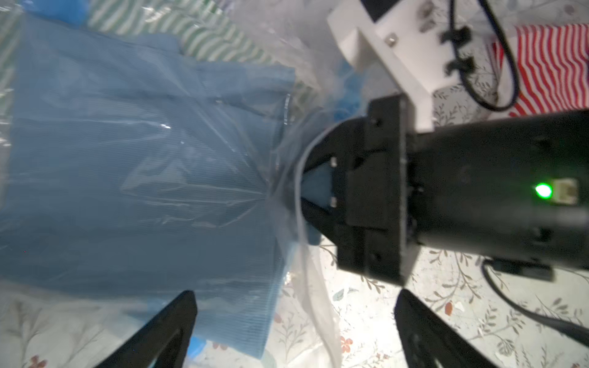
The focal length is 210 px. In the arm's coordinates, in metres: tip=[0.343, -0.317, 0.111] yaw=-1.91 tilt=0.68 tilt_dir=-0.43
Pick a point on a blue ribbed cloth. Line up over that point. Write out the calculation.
Blue ribbed cloth: at (168, 231)
Going straight down, the gripper lands at: (286, 266)
Error right in the picture: about -0.105 m
Error up in the picture: about 0.029 m
Picture right, in the arm's axes = (cos(yaw), sin(yaw)) = (cos(-1.91), sin(-1.91)) = (-0.333, -0.943)
Picture up, in the arm's axes = (-sin(yaw), cos(yaw)) = (0.943, -0.333)
Move = error right * picture right + error up * picture up = -0.105 * (-0.333, -0.943) + 0.029 * (0.943, -0.333) = (0.062, 0.089) m
Goal = tip + move = (0.343, -0.317) + (0.062, 0.089) = (0.405, -0.228) m
Distance to move = sqrt(0.062^2 + 0.089^2) = 0.108 m
Lined up before moving (within 0.02 m)? 0.108 >= 0.02, so no
